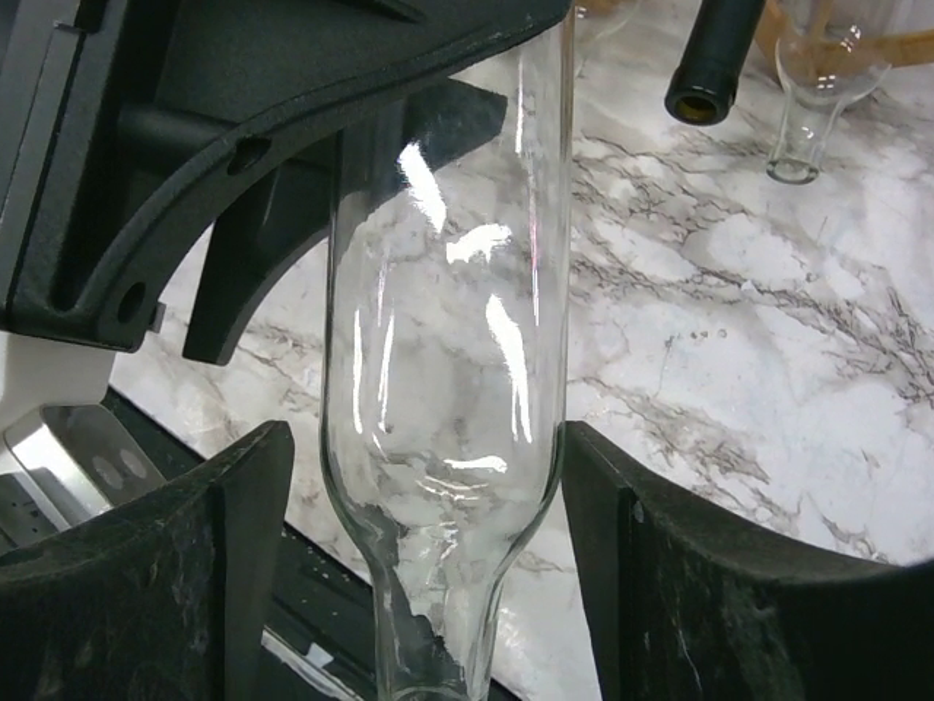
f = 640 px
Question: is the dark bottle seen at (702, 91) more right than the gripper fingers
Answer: Yes.

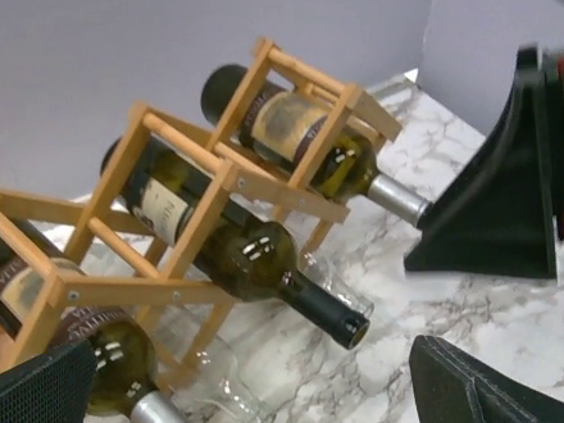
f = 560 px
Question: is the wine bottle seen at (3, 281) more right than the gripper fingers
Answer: No.

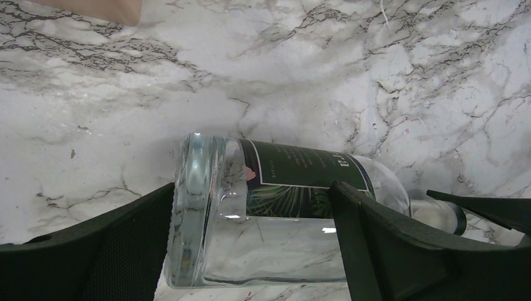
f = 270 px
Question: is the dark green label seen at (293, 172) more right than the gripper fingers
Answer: Yes.

